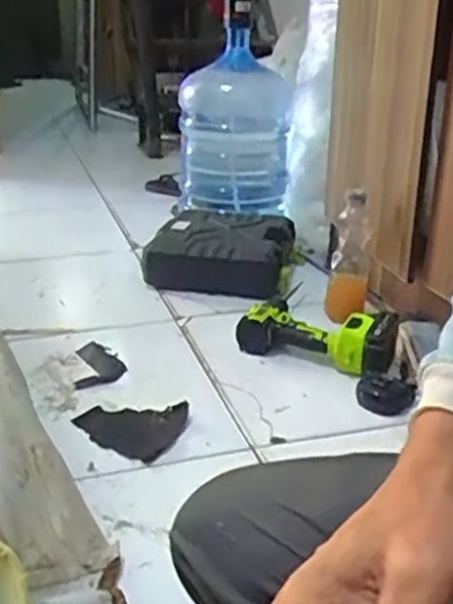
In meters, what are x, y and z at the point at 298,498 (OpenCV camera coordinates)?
(0.054, 0.149, 0.550)

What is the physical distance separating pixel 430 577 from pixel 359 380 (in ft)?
2.290

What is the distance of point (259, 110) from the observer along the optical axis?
1.626 meters

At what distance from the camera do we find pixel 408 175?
43.20 inches

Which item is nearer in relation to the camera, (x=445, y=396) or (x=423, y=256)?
(x=445, y=396)

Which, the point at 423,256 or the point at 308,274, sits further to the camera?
the point at 308,274

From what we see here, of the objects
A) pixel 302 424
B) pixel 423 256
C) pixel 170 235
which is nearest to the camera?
pixel 302 424

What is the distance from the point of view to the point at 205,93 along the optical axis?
5.243 feet

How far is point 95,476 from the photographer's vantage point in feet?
2.700

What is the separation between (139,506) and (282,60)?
1.428 m

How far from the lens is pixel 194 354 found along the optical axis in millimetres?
1110

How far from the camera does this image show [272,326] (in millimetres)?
1105

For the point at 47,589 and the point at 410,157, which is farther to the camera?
the point at 410,157

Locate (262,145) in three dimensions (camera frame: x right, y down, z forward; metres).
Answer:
(0.081, -0.355, 1.594)

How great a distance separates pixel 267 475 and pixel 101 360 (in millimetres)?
511

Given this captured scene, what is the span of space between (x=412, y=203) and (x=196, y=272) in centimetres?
40.0

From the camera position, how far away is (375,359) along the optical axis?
3.305 feet

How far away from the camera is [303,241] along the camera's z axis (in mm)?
1508

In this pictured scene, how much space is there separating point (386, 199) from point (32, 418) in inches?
27.07

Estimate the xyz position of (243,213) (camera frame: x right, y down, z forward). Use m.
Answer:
(0.037, -0.192, 1.515)

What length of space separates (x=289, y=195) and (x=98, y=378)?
739 mm

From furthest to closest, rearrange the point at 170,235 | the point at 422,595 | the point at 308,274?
the point at 308,274
the point at 170,235
the point at 422,595

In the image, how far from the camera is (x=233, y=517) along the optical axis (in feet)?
1.827
